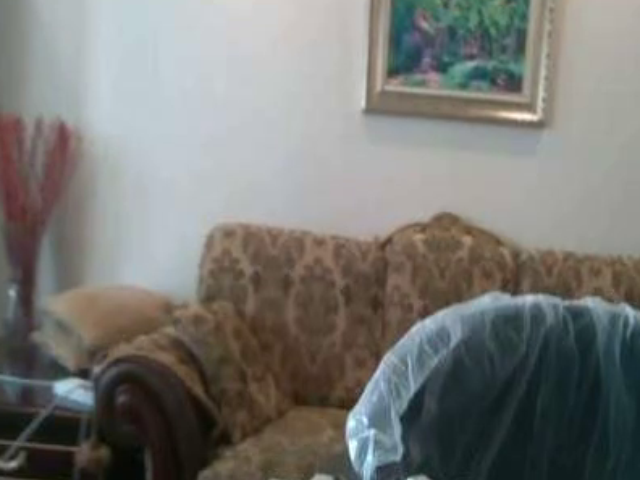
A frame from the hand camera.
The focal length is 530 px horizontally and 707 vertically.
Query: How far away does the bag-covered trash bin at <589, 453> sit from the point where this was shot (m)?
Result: 0.27
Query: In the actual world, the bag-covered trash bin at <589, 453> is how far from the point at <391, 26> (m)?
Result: 2.26
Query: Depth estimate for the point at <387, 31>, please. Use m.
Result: 2.38
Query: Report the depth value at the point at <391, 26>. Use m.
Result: 2.38
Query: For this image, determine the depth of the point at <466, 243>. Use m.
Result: 2.14
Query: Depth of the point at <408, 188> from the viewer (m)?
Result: 2.40
